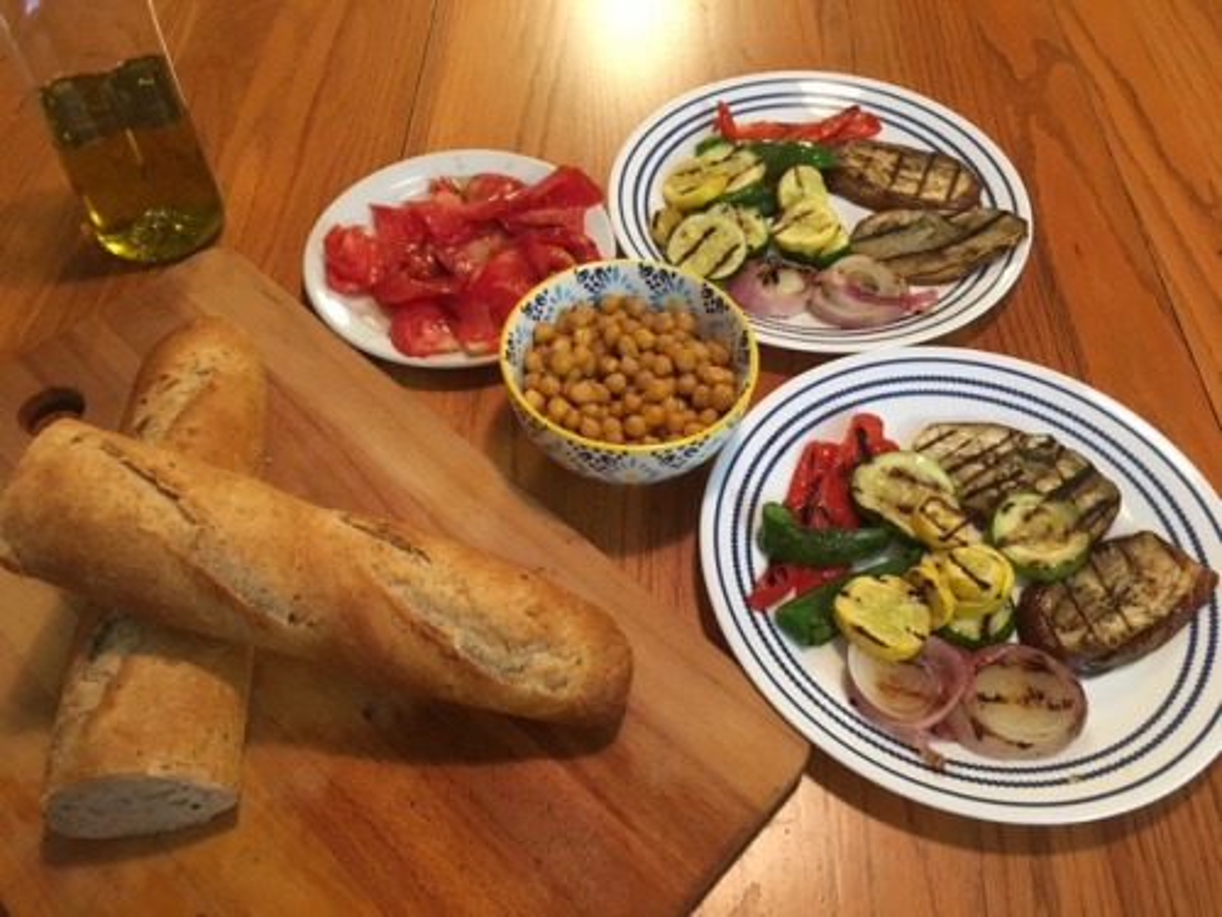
Question: Give me the range from the camera to the blue and white patterned bowl located at (658, 299). Roughly is fine.
Answer: About 848 mm

Question: Based on this photo, what's the distance between the sliced tomato located at (463, 255) and the spot at pixel (1017, 676)? Roughly is fine.
Answer: About 391 mm

Question: Quick one: depth of the grilled vegetable platter located at (824, 209)? Roughly is fine.
Answer: About 938 mm

Question: Check whether the distance from the camera to the baguette located at (150, 671) exceeds 1500 mm.
Answer: No

Question: How far away does the white plate located at (810, 106) sit from the point where this was shot? Roughly is fine.
Answer: About 1038 mm

Question: Find out if the spot at pixel (1017, 676) is farther than 2000 mm from the camera
Answer: No

Question: How far does the camera sit from the bowl of chickpeas located at (629, 370)? Roughly is fine.
Answer: About 811 mm

